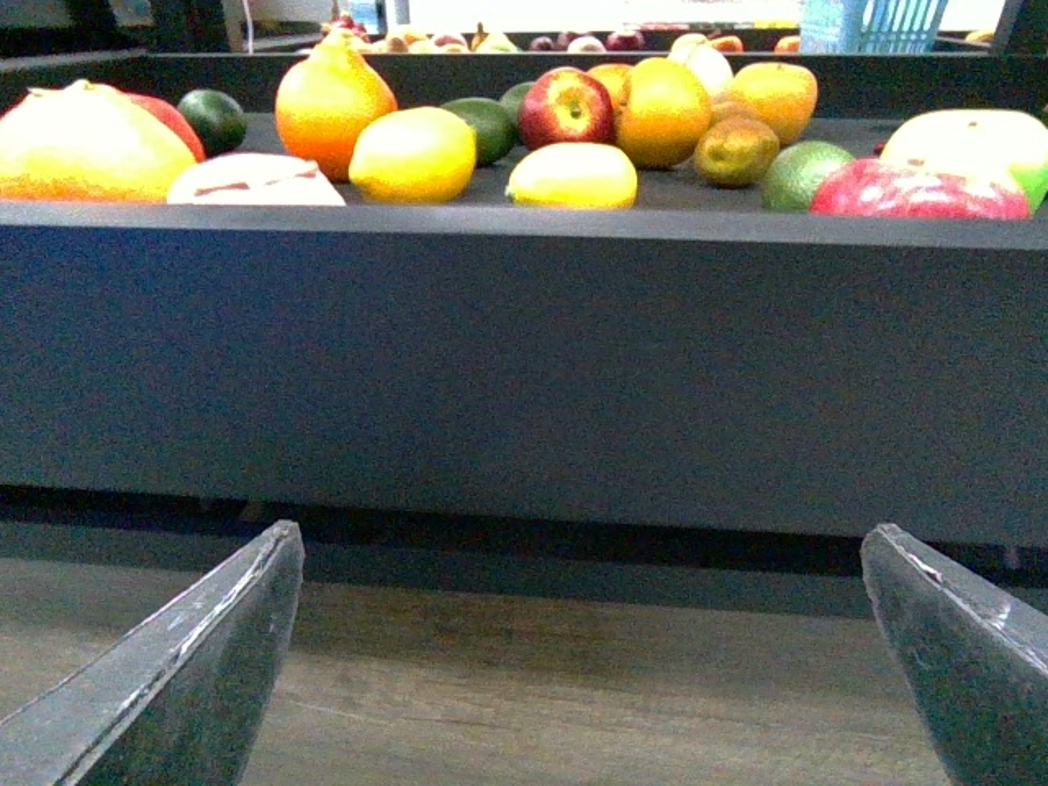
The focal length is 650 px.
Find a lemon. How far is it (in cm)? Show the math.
Location: (572, 174)
Endpoints: (510, 176), (637, 176)
Size in pixels = 637 − 510 = 127 px
Physical size ≈ 8.5 cm
Distance from the camera = focal length × physical size / size in pixels = 650 × 8.5 / 127 = 43.5 cm
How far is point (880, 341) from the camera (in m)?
0.203
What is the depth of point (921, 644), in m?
0.087
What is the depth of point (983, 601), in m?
0.079
